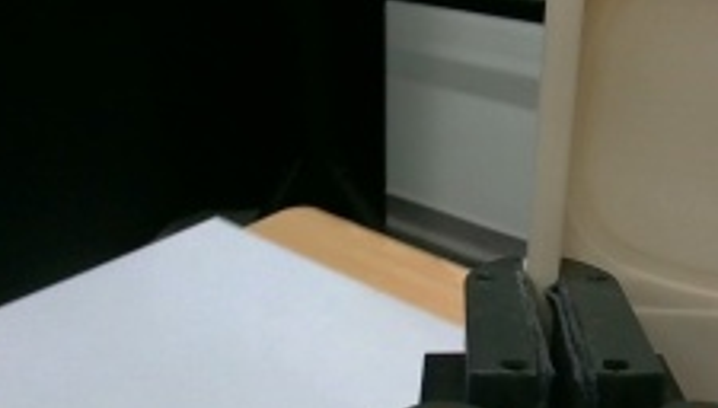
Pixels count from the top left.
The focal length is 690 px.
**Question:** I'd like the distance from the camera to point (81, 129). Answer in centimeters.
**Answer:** Around 143 cm.

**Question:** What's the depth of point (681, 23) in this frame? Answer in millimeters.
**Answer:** Around 112 mm.

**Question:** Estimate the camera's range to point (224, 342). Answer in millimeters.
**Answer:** Around 499 mm.

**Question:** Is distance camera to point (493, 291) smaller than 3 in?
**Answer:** No.

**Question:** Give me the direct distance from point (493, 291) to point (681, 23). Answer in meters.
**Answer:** Around 0.06 m.

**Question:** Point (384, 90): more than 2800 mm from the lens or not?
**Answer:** No.

